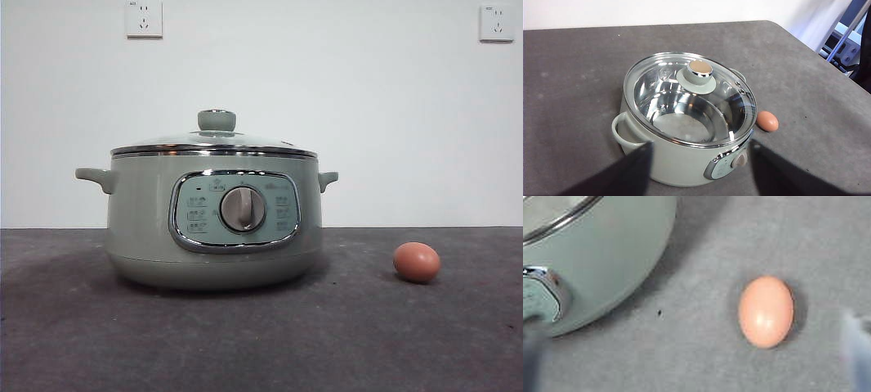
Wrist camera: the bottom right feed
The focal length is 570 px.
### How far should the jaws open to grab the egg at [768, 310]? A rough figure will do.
Approximately 44 millimeters.

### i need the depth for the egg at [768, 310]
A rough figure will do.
Estimated at 438 millimeters.

